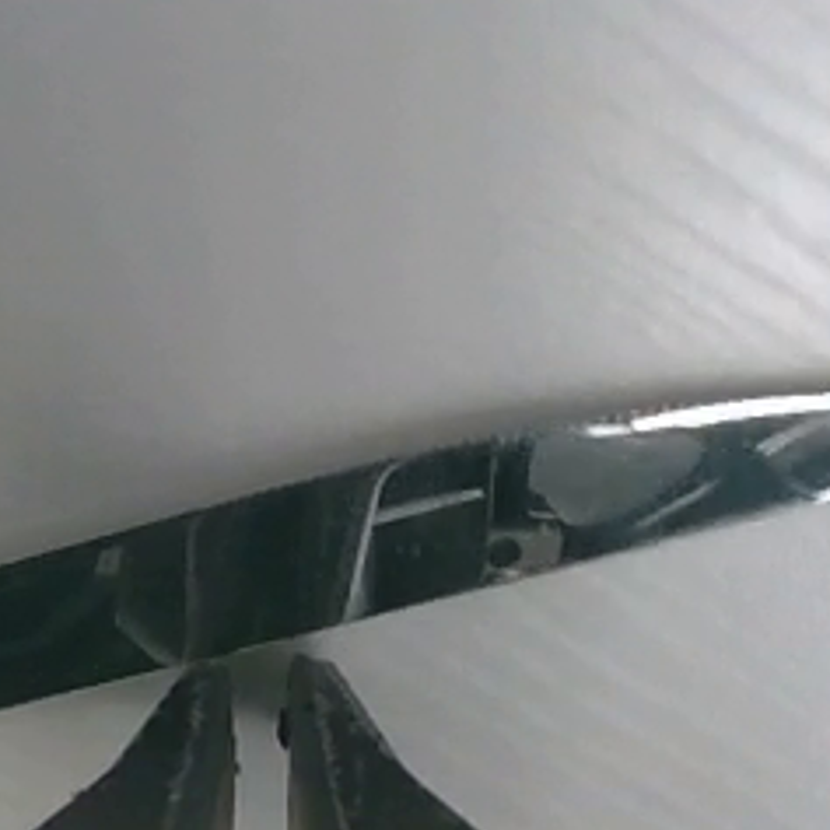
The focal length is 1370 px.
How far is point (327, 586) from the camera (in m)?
0.140
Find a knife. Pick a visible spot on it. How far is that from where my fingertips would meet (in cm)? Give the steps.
Where the fingertips would meet: pixel (257, 688), depth: about 14.9 cm
Knife: pixel (372, 541), depth: about 13.8 cm
Ahead = object depth - fingertip depth = 13.8 - 14.9 = -1.1 cm
Right of the fingertips: about 1.2 cm
Down from the fingertips: about -1.6 cm
Distance = sqrt(ahead^2 + right^2 + down^2) = sqrt((-1.1)^2 + 1.2^2 + (-1.6)^2) = 2.3 cm
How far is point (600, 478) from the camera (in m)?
0.135
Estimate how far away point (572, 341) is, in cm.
13.0
